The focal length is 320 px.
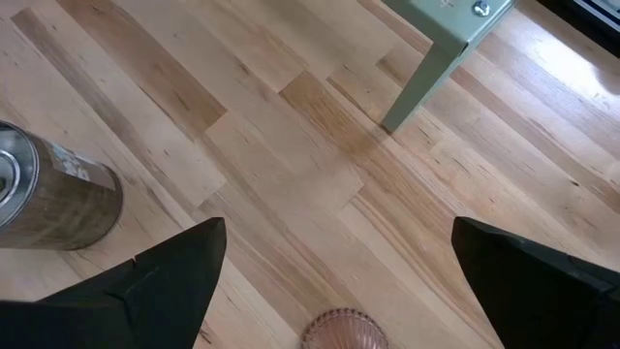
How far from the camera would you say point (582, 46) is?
32.2cm

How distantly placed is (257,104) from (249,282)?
160 millimetres

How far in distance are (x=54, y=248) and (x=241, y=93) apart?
7.65 inches

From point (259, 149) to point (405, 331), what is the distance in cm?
19.6

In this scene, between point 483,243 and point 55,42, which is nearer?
point 483,243

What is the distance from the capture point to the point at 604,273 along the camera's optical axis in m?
0.066

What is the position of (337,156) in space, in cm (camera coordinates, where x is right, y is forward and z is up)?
(2.0, 28.6, 1.7)

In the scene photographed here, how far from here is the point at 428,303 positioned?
256mm

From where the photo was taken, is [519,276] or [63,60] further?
[63,60]

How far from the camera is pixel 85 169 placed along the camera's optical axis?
0.229 m

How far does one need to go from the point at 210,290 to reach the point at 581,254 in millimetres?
317

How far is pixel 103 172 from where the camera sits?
0.829 feet

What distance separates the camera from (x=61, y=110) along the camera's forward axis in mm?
289

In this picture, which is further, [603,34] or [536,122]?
[603,34]

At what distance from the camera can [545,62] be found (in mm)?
317

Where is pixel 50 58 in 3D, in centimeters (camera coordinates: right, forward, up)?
(-25.8, 30.3, 11.3)

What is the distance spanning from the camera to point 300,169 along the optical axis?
28.2cm
